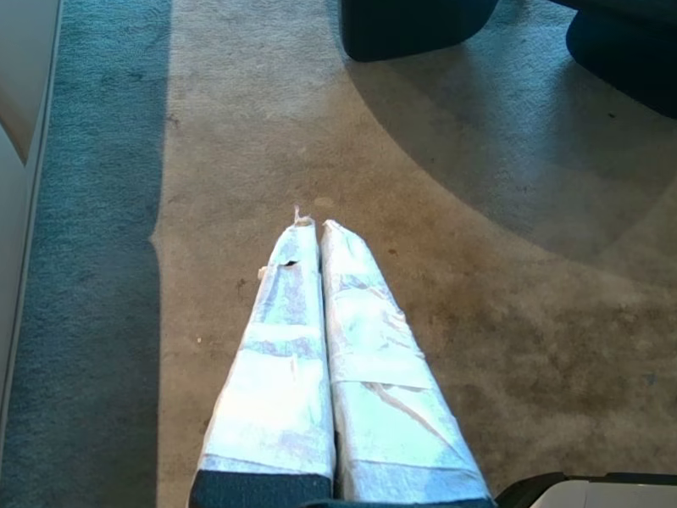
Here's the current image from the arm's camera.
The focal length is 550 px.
What's the camera's distance to the surface at column 274, row 55? Answer in millimeters.
923 millimetres
Tell me the distance between the camera and the surface at column 671, row 120. Answer in millimeters.
950 millimetres
In the actual world, the surface at column 429, row 35 is how far from the surface at column 468, row 210? Answer in millimeters.
298 millimetres
